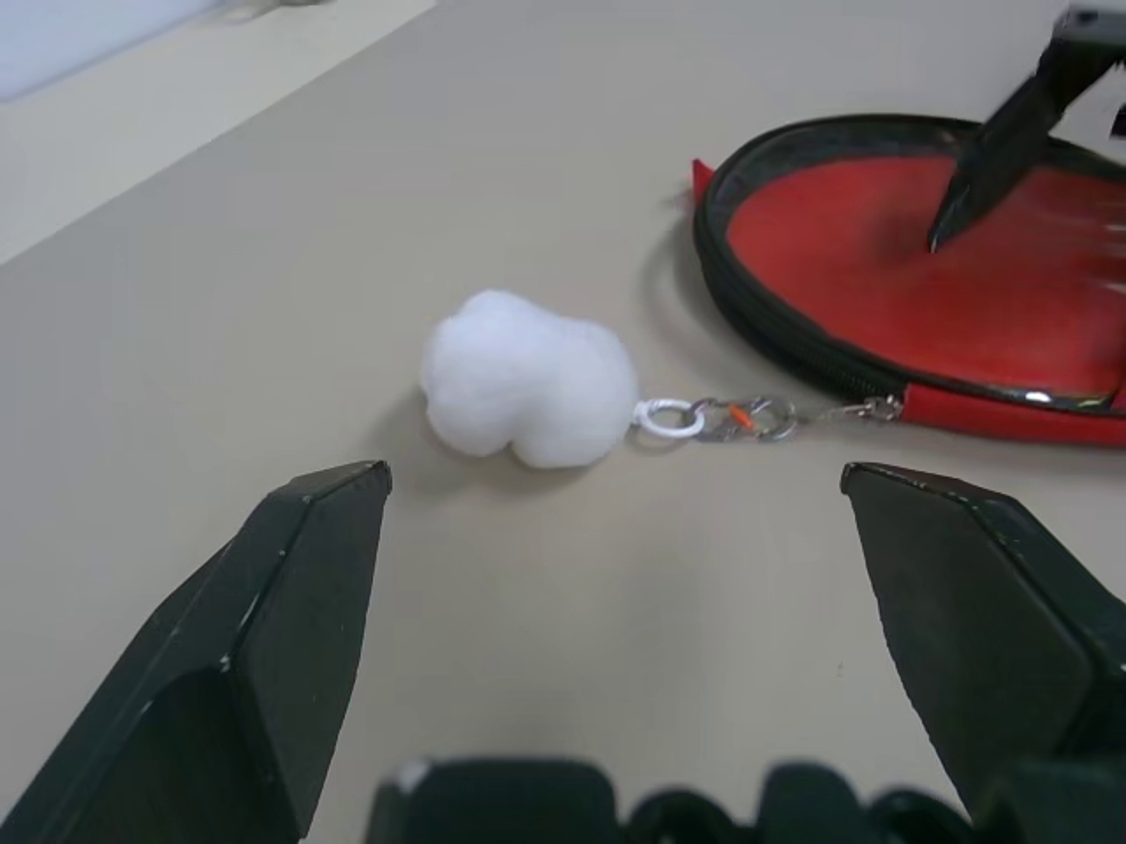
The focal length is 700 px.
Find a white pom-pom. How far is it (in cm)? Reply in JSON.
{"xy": [525, 377], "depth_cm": 17.8}
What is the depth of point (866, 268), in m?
0.247
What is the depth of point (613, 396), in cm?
19.0
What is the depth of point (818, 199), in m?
0.275
